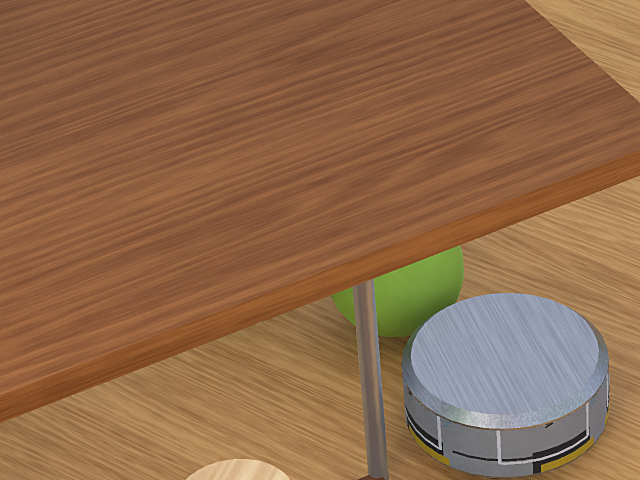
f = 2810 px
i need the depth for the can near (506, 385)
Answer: 114 cm
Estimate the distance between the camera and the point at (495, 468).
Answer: 114 cm
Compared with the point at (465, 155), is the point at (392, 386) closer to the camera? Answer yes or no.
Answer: no
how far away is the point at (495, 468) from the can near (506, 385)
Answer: 3 cm
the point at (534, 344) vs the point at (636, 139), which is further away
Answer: the point at (534, 344)
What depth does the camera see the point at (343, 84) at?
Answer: 83 cm
